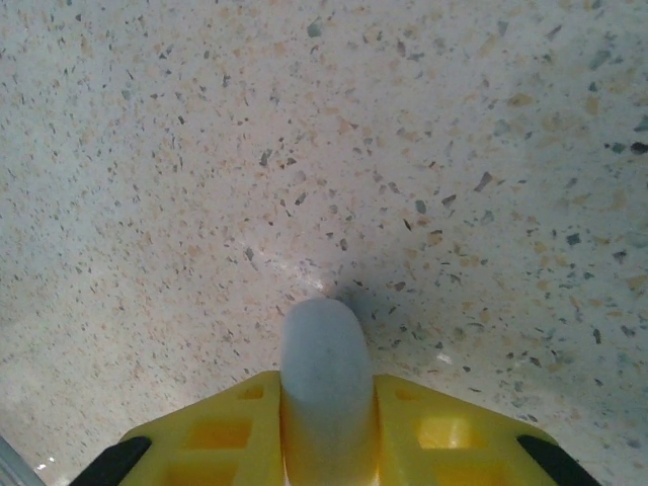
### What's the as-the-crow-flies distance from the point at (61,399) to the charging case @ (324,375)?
24.2 centimeters.

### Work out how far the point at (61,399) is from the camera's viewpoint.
24.3 centimeters.

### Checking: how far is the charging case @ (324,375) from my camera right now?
7.9 centimeters.

